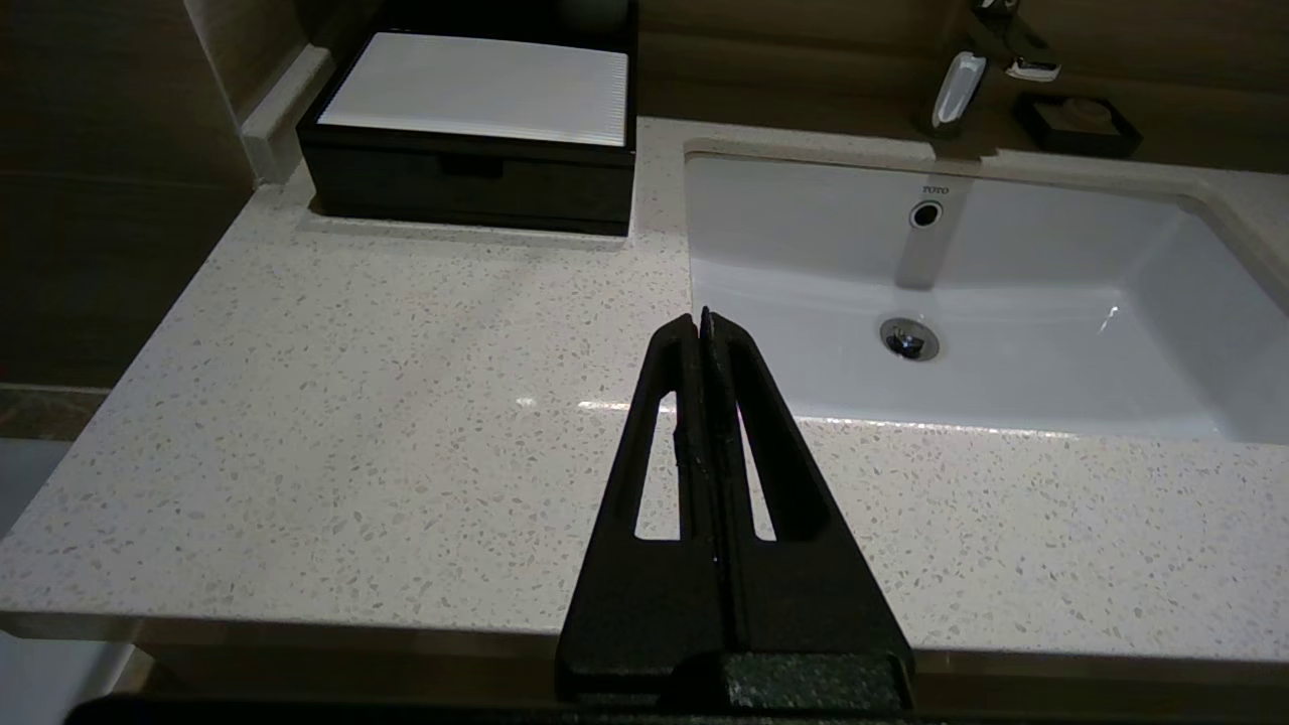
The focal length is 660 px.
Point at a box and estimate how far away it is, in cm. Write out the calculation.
Position in the image: (472, 151)
Opposite edges: (307, 111), (637, 118)
Size in the image = √((637 - 307)² + (118 - 111)²) = 330 px
Physical size ≈ 21.5 cm
Distance from the camera = focal length · physical size / size in the image = 660 · 21.5 / 330 = 43.0 cm
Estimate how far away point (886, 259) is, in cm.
65.5
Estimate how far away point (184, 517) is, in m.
0.305
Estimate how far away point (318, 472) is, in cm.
32.6
